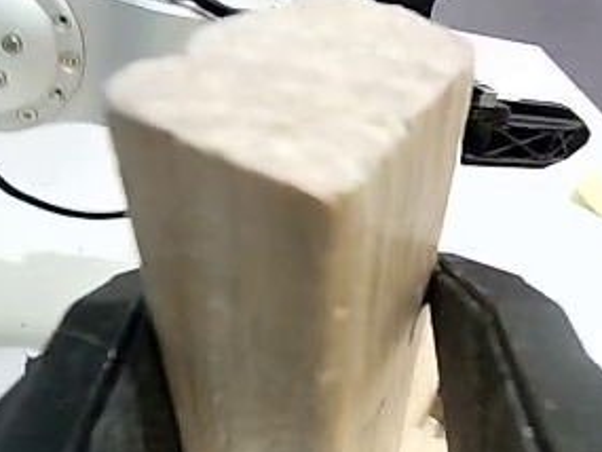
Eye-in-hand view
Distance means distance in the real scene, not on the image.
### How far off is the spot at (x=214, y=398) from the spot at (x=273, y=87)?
approx. 36 millimetres

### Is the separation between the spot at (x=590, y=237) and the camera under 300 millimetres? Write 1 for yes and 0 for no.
0

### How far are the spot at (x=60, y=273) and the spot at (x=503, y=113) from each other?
approx. 233 millimetres

